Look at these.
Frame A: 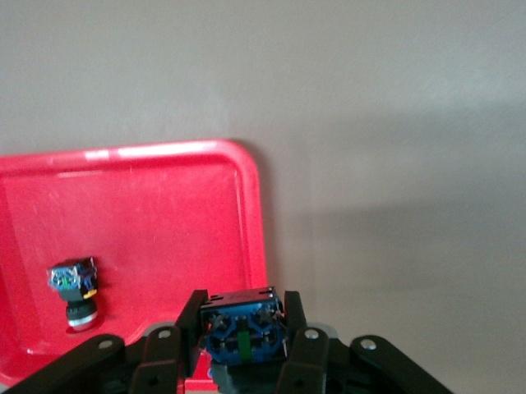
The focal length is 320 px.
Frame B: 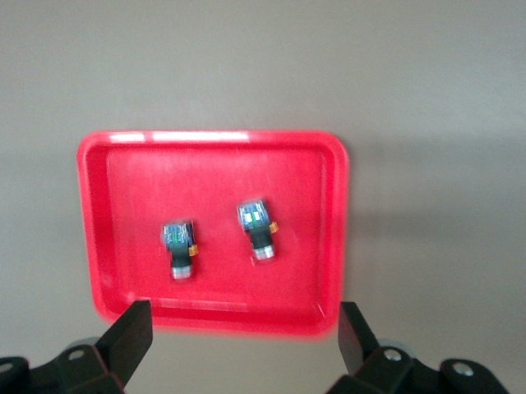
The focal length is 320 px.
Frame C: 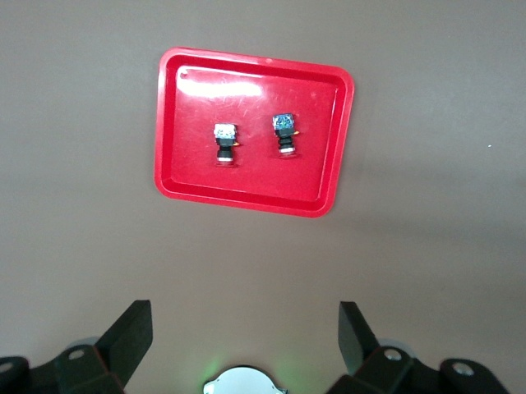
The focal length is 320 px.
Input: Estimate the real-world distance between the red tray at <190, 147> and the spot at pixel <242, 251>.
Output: approximately 22.9 cm
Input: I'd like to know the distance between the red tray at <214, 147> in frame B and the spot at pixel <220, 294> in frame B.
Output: approximately 20.4 cm
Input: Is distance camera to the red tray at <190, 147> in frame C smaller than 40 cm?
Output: no
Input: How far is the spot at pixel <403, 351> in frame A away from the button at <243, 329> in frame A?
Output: approximately 28.9 cm
